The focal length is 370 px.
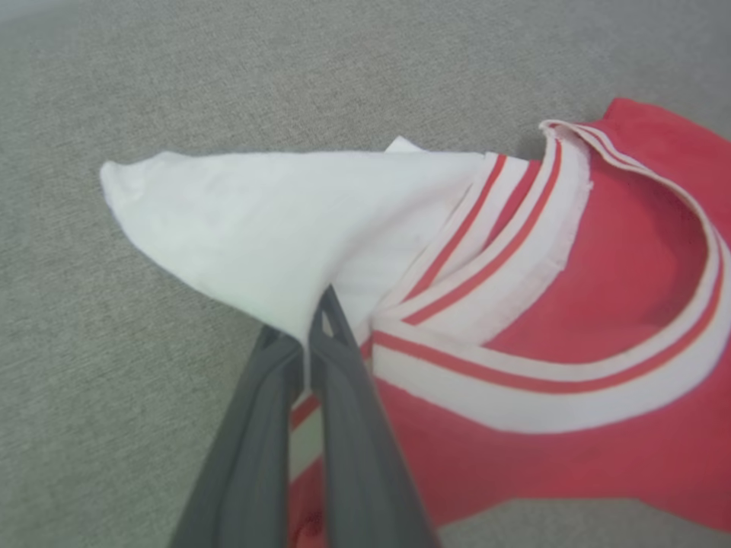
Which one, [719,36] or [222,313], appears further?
[719,36]

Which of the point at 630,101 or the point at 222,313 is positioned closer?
the point at 222,313

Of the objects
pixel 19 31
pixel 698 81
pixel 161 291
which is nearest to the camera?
pixel 161 291

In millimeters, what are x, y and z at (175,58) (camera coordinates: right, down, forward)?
(-102, -117, 185)

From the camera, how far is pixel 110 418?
4.84 inches

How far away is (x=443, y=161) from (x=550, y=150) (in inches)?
2.25

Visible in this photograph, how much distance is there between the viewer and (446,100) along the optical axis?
20.0 centimetres

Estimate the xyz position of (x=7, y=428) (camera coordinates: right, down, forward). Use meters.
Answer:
(-0.127, 0.056, 0.115)

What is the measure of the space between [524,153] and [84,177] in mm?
211

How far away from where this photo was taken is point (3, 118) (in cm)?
15.7

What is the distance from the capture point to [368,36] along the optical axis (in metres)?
0.210

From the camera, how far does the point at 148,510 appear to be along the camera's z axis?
0.385 feet

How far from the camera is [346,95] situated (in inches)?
7.50

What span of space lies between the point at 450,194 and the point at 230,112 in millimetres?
113

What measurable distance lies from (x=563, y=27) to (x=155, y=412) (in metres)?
0.312

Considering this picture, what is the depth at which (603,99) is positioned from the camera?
0.222m

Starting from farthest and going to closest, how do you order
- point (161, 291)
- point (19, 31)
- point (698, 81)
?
point (698, 81), point (19, 31), point (161, 291)

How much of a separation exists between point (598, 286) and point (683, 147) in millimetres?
93

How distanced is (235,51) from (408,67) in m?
0.096

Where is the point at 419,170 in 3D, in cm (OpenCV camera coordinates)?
(2.1, -4.2, 15.1)

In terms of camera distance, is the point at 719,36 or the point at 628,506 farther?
the point at 719,36

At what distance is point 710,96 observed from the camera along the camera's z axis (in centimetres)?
24.3

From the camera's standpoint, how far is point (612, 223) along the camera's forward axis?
6.72 inches
